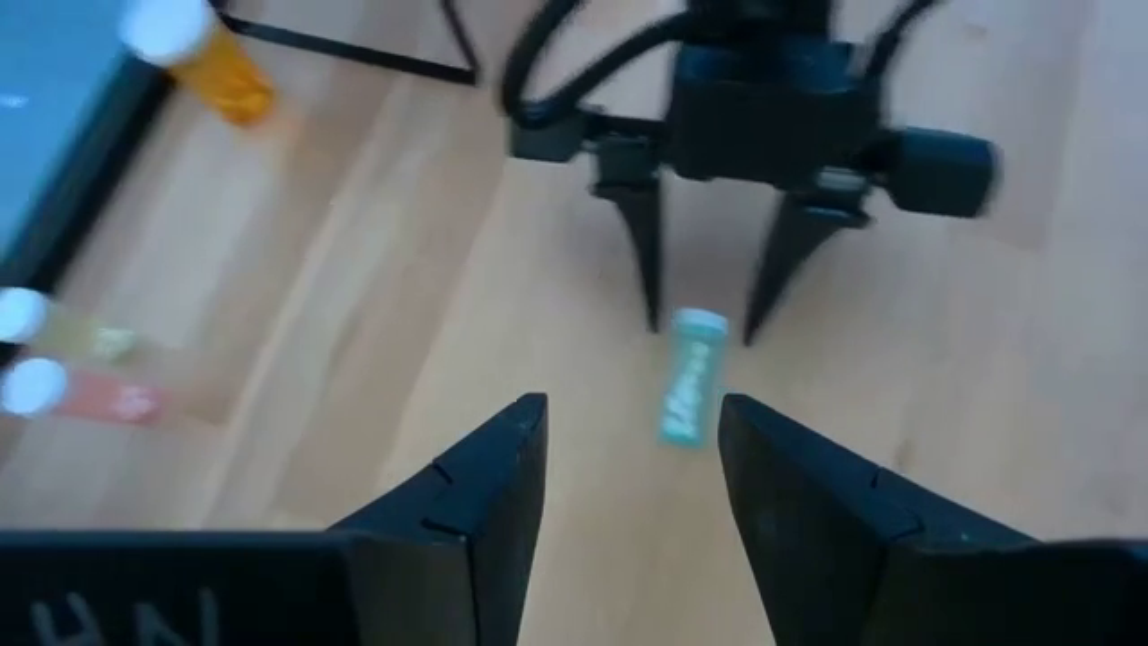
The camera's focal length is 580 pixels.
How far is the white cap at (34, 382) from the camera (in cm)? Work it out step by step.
Physical size ~ 2.6 cm
Edge pixels: (34, 359), (34, 417)
Apparent size = 417 - 359 = 58 px
Depth = focal length * physical size / apparent size = 580 * 2.6 / 58 = 26.0 cm
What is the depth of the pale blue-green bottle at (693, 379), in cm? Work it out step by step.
Physical size ~ 6.6 cm
Edge pixels: (686, 445), (702, 310)
Apparent size = sqrt((702 - 686)**2 + (445 - 310)**2) = 136 px
Depth = focal length * physical size / apparent size = 580 * 6.6 / 136 = 28.1 cm
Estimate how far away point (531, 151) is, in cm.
23.2
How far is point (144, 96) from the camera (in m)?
0.368
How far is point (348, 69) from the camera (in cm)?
37.5
